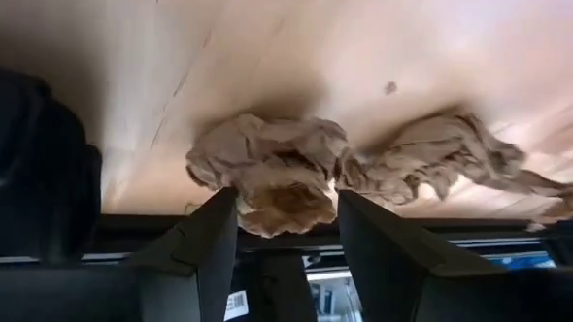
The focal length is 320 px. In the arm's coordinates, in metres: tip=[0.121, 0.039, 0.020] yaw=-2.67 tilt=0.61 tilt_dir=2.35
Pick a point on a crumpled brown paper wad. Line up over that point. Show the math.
Crumpled brown paper wad: at (278, 173)
Where the gripper would land: (290, 195)
Offset right in the image: about -0.004 m
Offset up in the image: about 0.006 m
Image right, in the arm's axes = (cos(yaw), sin(yaw)) = (cos(-2.67), sin(-2.67)) = (-0.891, -0.454)
Image up, in the arm's axes = (-sin(yaw), cos(yaw)) = (0.454, -0.891)
Move = offset right * image right + offset up * image up = -0.004 * (-0.891, -0.454) + 0.006 * (0.454, -0.891) = (0.006, -0.004) m
Goal = tip + move = (0.121, 0.039) + (0.006, -0.004) = (0.127, 0.035) m
Distance to move = sqrt(0.006^2 + (-0.004)^2) = 0.007 m
Lined up to begin with (within 0.02 m)? 0.007 < 0.02, so yes
